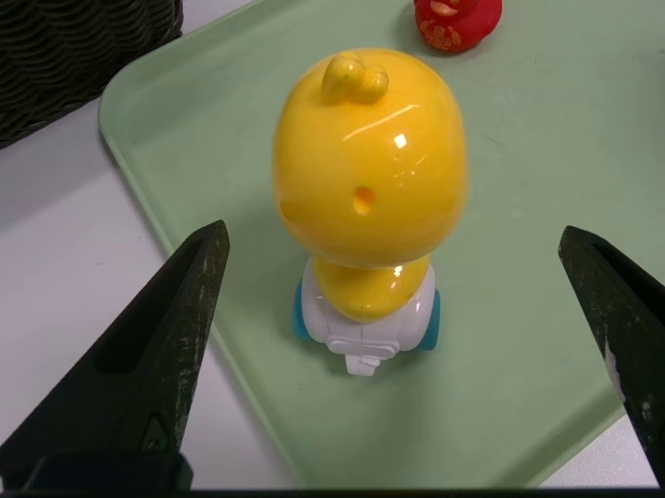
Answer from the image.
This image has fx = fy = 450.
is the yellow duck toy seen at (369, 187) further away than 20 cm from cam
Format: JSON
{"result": false}
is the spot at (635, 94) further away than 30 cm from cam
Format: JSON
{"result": false}
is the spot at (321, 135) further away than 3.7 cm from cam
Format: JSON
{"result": true}
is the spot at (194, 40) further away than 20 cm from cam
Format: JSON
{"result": true}
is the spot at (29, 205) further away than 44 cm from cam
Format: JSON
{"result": false}
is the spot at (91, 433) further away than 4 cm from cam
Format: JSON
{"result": true}
